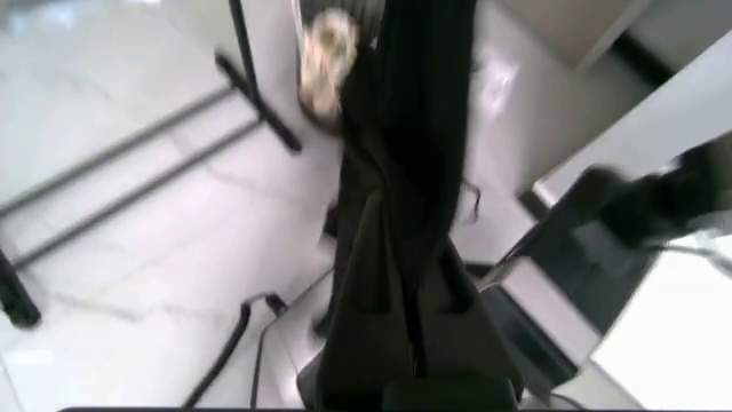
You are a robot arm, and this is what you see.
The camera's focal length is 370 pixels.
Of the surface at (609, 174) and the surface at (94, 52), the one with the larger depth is the surface at (94, 52).
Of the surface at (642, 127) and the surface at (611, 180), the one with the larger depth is the surface at (642, 127).
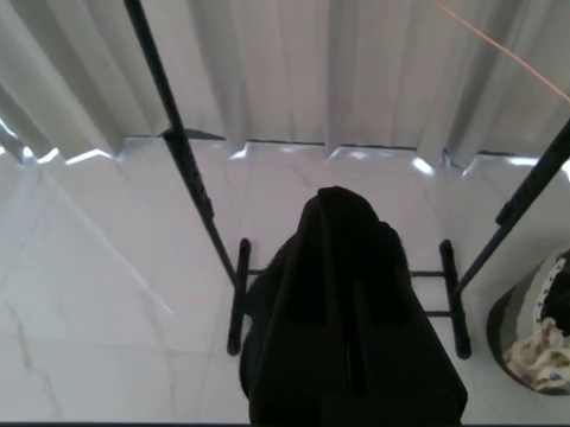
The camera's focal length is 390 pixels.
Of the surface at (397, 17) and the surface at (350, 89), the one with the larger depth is the surface at (350, 89).
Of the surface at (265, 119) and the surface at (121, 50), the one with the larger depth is the surface at (265, 119).
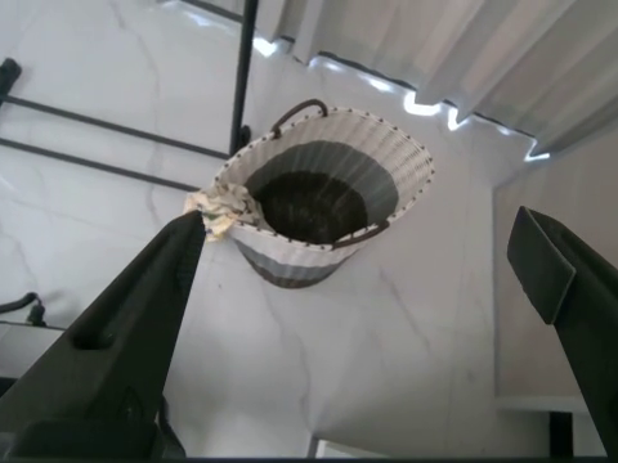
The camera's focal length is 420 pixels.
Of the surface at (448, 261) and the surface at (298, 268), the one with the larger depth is the surface at (448, 261).
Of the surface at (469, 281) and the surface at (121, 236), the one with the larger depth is the surface at (469, 281).
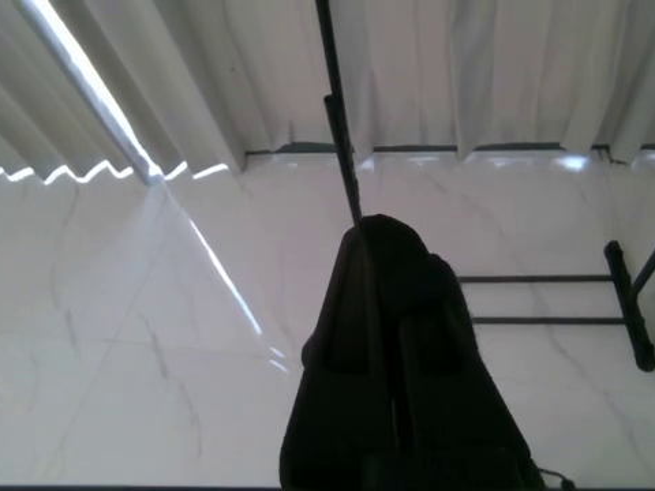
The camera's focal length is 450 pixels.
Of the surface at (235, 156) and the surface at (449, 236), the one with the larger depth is the surface at (235, 156).
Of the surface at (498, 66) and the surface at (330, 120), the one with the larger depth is the surface at (498, 66).
